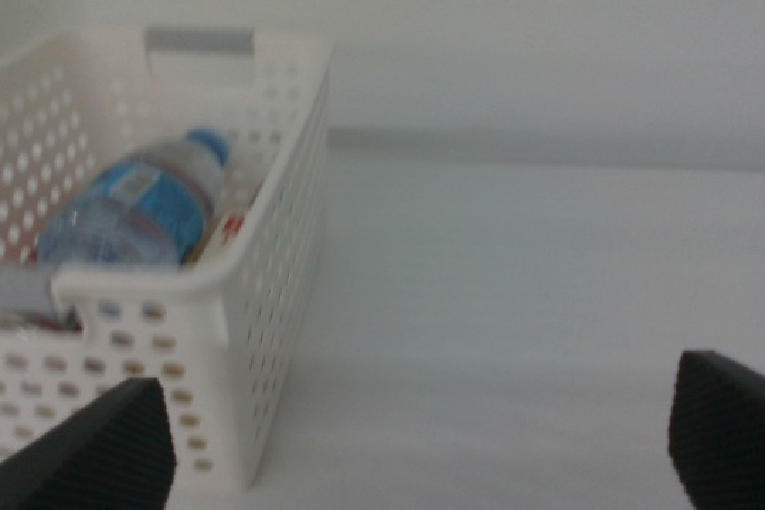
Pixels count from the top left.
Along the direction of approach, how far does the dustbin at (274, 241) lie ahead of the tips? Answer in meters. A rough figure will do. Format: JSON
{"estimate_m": 0.18}
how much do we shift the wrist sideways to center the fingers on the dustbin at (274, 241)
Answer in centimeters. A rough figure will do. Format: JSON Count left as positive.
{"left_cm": 6}
